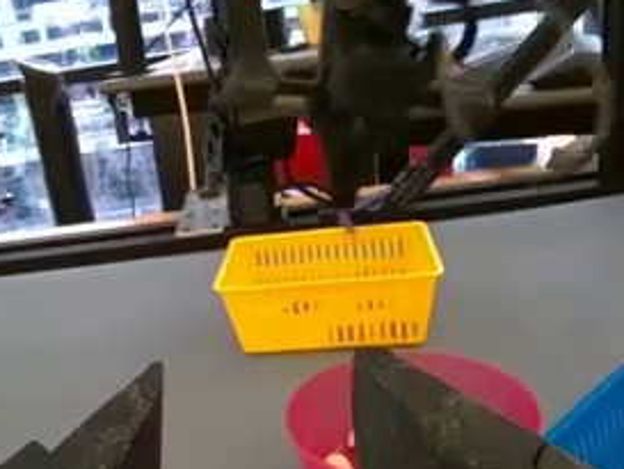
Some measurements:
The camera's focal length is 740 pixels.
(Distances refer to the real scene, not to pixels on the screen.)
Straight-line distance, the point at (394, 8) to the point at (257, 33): 0.231 m.
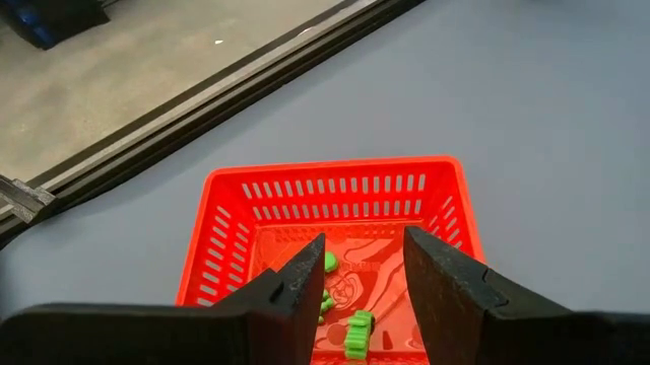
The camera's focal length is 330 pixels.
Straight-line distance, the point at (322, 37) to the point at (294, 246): 0.248 m.
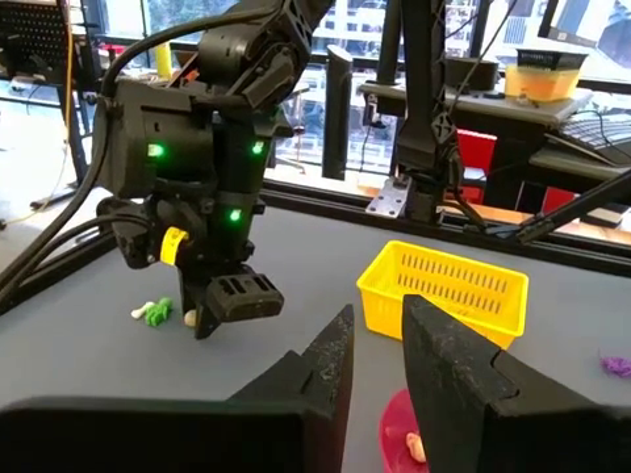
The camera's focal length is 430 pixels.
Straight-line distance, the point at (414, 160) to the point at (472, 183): 0.458 m.
